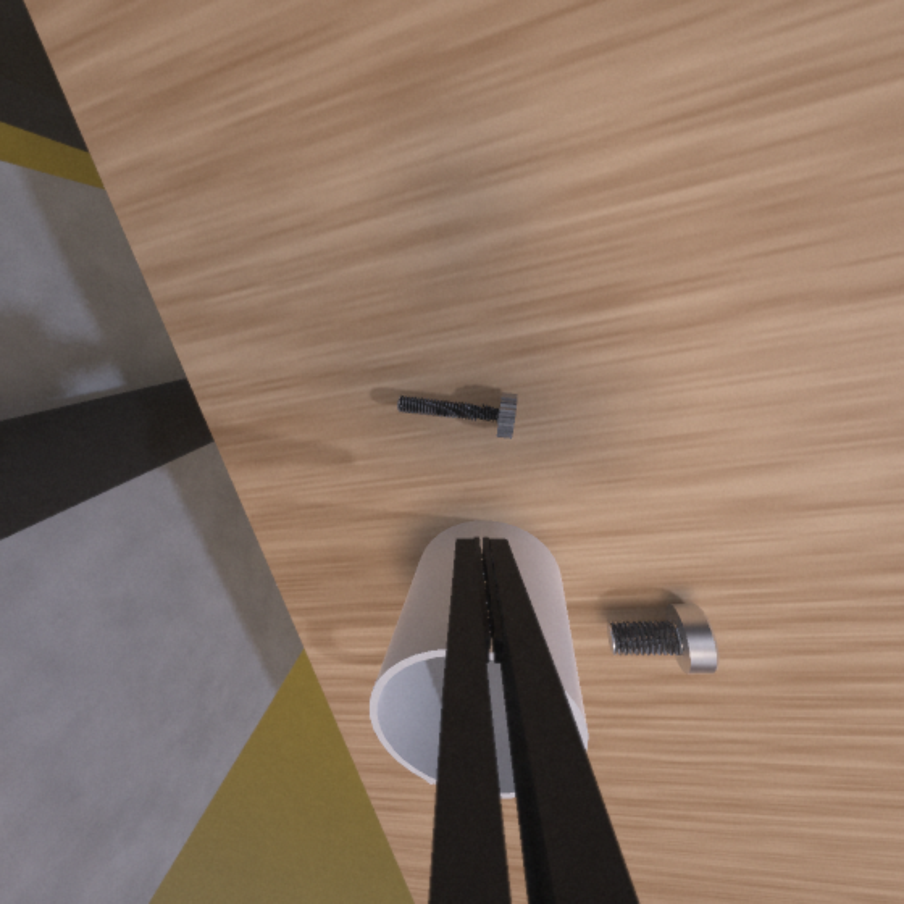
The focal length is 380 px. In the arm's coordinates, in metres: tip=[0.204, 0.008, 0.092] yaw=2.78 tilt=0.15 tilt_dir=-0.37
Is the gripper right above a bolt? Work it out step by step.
Bolt: at (464, 410)
Going straight down, the gripper lands at: (490, 474)
Error right in the picture ≈ -0.012 m
Error up in the picture ≈ 0.034 m
Picture right, in the arm's axes = (cos(yaw), sin(yaw)) = (cos(2.78), sin(2.78)) = (-0.935, 0.354)
Picture up, in the arm's axes = (-sin(yaw), cos(yaw)) = (-0.354, -0.935)
Move = error right × picture right + error up × picture up = -0.012 × (-0.935, 0.354) + 0.034 × (-0.354, -0.935) = (-0.001, -0.036) m
Target = tip + move = (0.204, 0.008) + (-0.001, -0.036) = (0.203, -0.028) m
Length of the move = √((-0.001)² + (-0.036)²) = 0.036 m
Lined up (within 0.02 m)? 0.036 ≥ 0.02, so no
